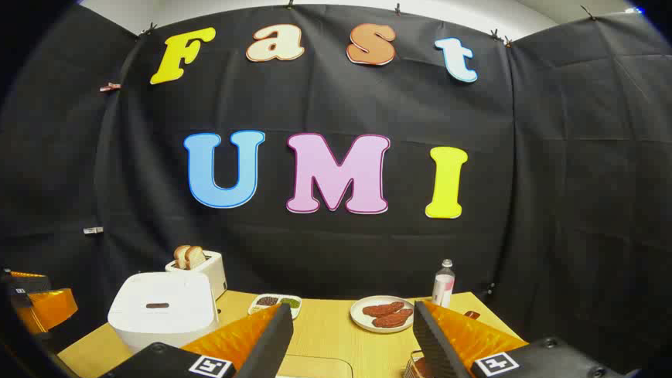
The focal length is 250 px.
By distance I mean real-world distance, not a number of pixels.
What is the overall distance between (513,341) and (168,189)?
1041mm

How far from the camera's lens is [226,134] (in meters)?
0.810

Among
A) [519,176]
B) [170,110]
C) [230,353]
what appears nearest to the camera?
[230,353]

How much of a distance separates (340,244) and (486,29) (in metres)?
1.639

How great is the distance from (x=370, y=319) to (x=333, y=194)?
476 millimetres

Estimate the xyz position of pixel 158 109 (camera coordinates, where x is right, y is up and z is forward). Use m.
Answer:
(-0.720, 0.367, 0.761)

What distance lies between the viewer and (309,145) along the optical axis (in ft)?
2.741

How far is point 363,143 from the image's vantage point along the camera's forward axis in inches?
33.45

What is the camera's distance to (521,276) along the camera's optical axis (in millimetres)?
778

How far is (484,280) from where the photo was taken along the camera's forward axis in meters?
0.907

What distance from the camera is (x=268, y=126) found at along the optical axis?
82.4 cm

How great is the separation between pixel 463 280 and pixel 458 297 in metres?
0.233

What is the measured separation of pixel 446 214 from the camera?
884mm

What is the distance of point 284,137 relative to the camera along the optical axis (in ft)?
2.723

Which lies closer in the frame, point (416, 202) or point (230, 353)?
point (230, 353)

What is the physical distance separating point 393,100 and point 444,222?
563mm

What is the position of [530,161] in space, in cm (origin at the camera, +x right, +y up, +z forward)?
(85.3, 14.9, 84.4)

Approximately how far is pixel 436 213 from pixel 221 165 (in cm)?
81.5

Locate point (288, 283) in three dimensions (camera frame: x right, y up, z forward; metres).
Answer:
(-0.179, -0.393, 0.846)

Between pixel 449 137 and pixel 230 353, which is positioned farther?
pixel 449 137

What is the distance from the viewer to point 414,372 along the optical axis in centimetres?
30.8

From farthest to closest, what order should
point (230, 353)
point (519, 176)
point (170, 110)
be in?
1. point (519, 176)
2. point (170, 110)
3. point (230, 353)

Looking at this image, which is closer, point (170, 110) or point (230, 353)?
point (230, 353)
